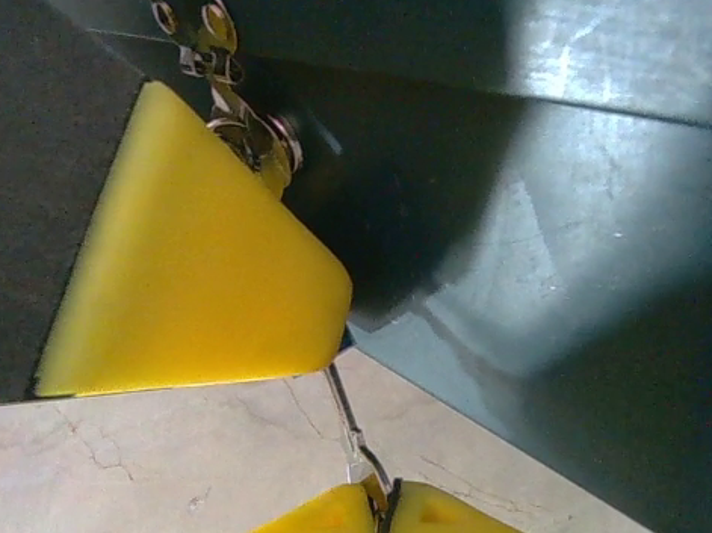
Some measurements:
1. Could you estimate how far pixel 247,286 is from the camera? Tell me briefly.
The camera is separated from pixel 247,286 by 71 mm.
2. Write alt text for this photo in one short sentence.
Close-up of a yellow corner piece and metal links over a pale veined surface.
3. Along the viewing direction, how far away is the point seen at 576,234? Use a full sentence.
The camera sees the point seen at 576,234 at a depth of 60 mm.
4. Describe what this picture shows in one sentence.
A yellow piece with rounded corners sits on a dark object beside some shiny metal links and a dark greenish panel, above a pale marbled surface, with yellow gripper tips at the bottom edge.
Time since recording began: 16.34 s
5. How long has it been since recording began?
16.34 seconds
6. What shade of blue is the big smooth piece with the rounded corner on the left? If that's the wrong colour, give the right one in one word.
Yellow
